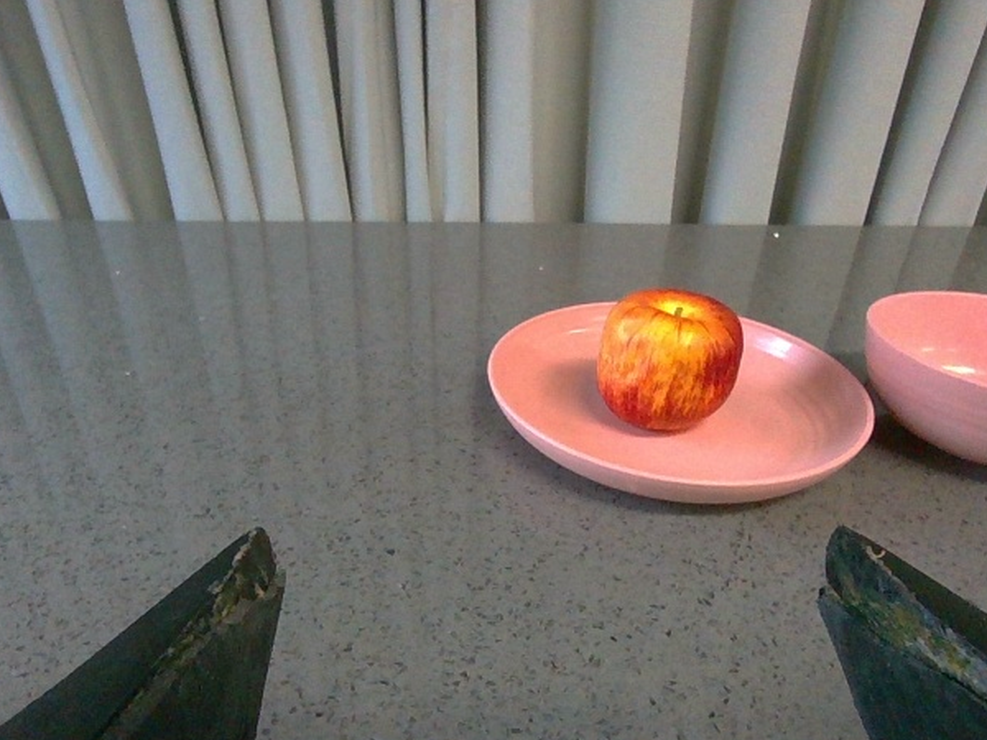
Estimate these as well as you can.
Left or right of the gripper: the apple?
right
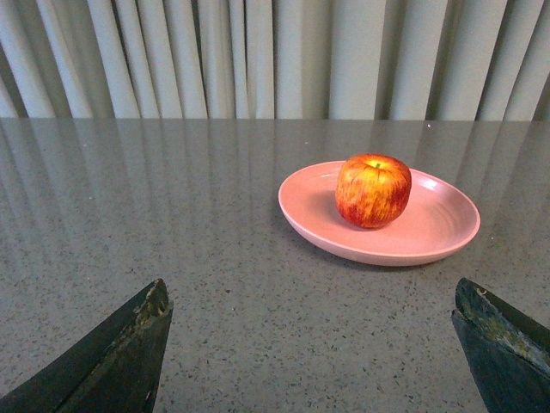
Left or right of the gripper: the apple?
right
